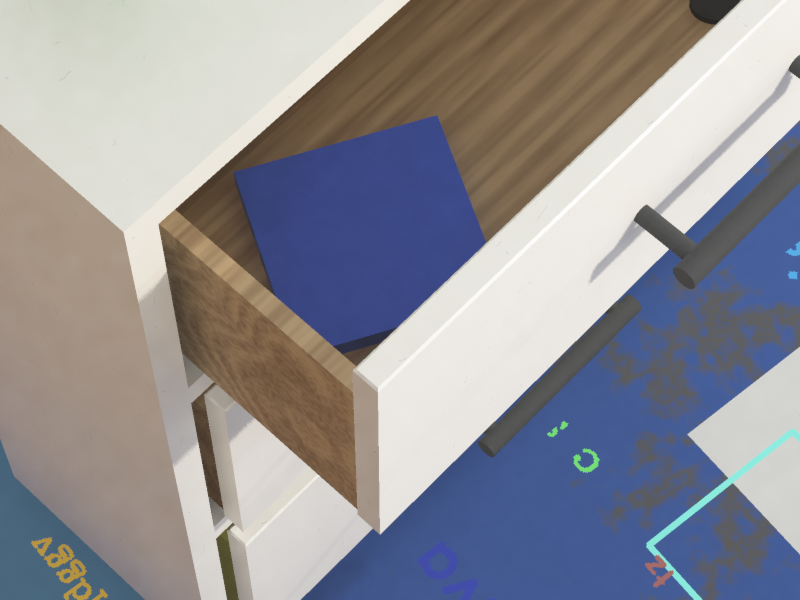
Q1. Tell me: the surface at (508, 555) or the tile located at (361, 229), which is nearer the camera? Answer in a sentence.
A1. The tile located at (361, 229) is nearer the lens.

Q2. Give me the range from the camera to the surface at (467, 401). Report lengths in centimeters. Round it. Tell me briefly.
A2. About 91 cm from the camera.

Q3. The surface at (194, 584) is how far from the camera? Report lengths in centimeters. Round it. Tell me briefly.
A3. About 115 cm.

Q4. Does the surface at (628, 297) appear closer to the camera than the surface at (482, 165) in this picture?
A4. no

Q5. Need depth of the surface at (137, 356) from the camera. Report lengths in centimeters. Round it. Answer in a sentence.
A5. The depth is 93 cm.

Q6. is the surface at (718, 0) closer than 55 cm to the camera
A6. no

